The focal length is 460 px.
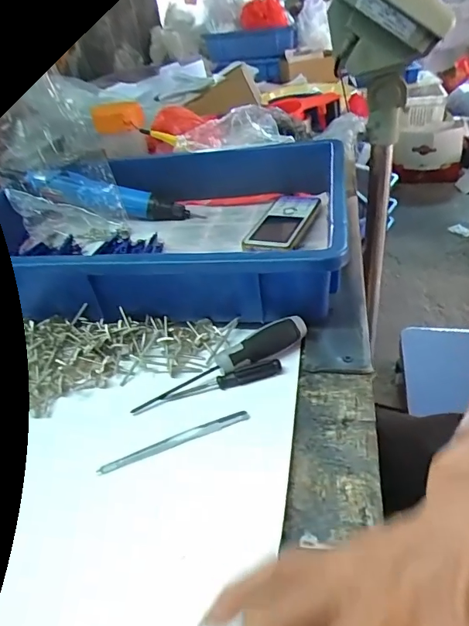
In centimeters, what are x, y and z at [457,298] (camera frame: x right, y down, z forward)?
(78.2, -5.0, 159.9)

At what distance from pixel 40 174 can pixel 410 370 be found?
42.39 inches

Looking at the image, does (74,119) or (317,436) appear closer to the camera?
(317,436)

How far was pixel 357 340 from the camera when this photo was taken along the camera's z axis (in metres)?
0.38

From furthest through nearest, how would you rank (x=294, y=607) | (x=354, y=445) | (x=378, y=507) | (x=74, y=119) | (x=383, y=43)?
(x=74, y=119), (x=383, y=43), (x=354, y=445), (x=378, y=507), (x=294, y=607)

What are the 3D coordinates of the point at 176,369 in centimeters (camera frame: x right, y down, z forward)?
(-4.7, 4.6, 37.0)

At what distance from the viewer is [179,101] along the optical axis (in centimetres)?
90.6

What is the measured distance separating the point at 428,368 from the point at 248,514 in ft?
3.43

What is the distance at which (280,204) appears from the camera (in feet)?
1.83

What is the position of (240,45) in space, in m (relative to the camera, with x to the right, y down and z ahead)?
(0.022, -1.033, 1.759)

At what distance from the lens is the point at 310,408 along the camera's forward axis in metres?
0.32

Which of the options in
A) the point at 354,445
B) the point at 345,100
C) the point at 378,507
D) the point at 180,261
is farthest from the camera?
the point at 345,100

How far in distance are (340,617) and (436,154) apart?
2780mm

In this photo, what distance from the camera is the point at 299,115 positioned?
0.84 m

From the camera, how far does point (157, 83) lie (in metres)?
0.93

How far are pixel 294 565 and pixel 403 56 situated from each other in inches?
26.23

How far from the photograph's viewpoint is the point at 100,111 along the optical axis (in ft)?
2.25

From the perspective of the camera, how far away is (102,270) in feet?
1.25

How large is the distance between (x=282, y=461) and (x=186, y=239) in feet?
0.95

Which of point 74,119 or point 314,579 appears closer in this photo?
point 314,579

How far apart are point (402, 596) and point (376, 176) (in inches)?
32.61

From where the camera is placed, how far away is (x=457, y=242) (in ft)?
6.28

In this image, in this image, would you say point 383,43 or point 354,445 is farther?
point 383,43
